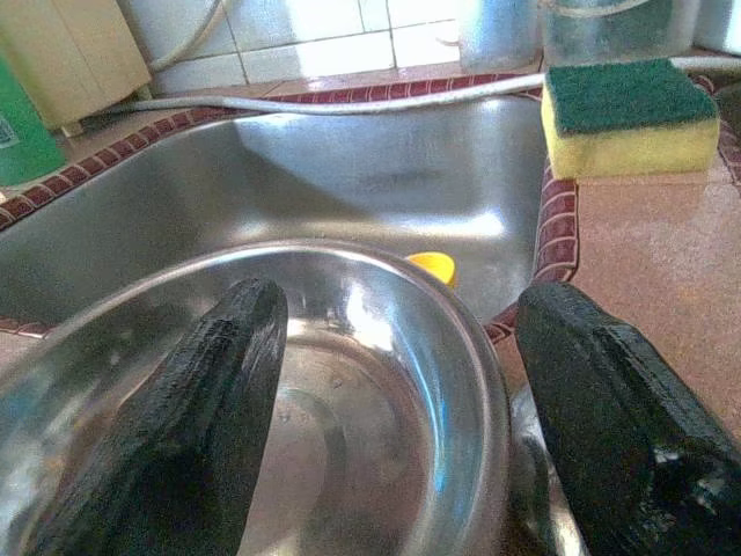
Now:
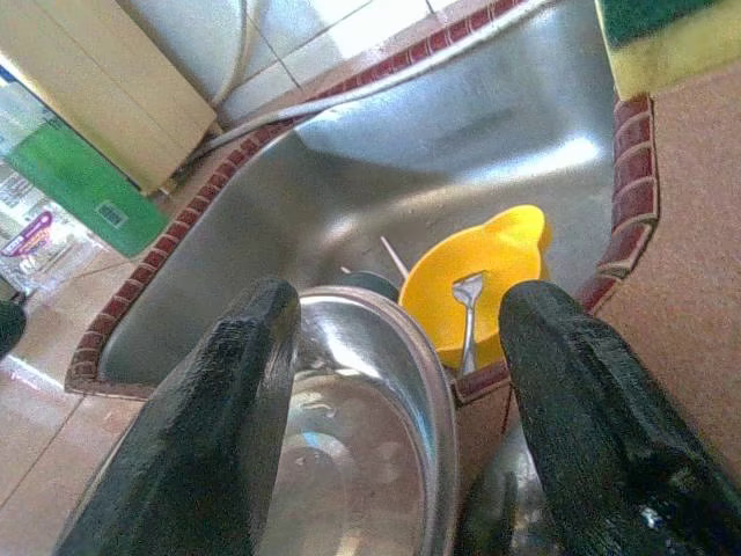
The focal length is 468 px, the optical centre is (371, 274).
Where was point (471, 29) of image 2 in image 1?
[430, 91]
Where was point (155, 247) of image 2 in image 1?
[42, 183]
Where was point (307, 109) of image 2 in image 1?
[255, 106]
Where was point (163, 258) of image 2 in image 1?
[49, 198]
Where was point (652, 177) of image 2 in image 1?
[574, 238]
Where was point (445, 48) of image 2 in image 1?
[403, 98]
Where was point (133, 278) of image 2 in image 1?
[4, 208]
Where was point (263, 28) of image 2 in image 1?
[232, 17]
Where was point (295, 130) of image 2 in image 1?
[235, 122]
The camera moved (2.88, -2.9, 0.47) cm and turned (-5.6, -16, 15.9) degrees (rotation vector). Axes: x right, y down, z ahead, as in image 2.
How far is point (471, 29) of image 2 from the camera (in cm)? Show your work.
Same point in image 1: (430, 91)
Lens distortion: small
Without the rotation = (430, 91) rotated by (5.6, 16, -15.9) degrees = (508, -7)
Disparity in x = 508 - 471 = 37 px
Pixels from centre = 508 - 371 = 137 px
Depth = (focal length * move right - pixels from centre * move ahead) / disparity = (468 * 2.88 - 137 * 0.47) / 37 = (1347.84 - 64.39) / 37 = 1283.45 / 37 = 34.7 cm
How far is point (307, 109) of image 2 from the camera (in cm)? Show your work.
Same point in image 1: (255, 106)
Lens distortion: small
Without the rotation = (255, 106) rotated by (5.6, 16, -15.9) degrees = (337, 82)
Disparity in x = 337 - 307 = 30 px
Pixels from centre = 337 - 371 = -34 px
Depth = (focal length * move right - pixels from centre * move ahead) / disparity = (468 * 2.88 - (-34) * 0.47) / 30 = (1347.84 - (-15.98)) / 30 = 1363.82 / 30 = 45.5 cm
